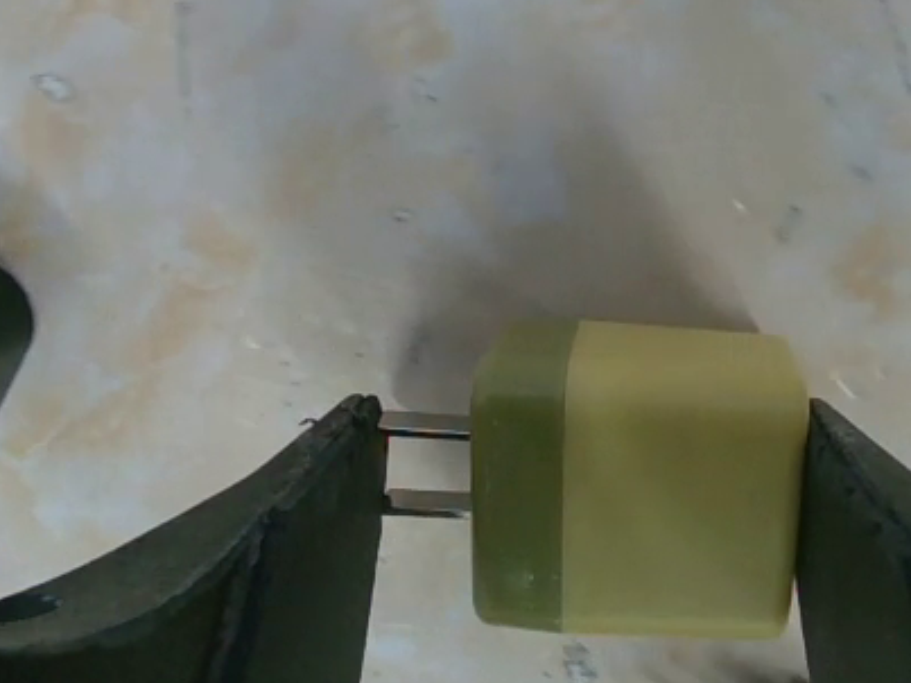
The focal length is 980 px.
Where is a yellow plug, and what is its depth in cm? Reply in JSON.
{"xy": [677, 480], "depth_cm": 12.8}
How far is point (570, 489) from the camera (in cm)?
12.9
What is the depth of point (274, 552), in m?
0.09
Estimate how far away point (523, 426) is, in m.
0.13
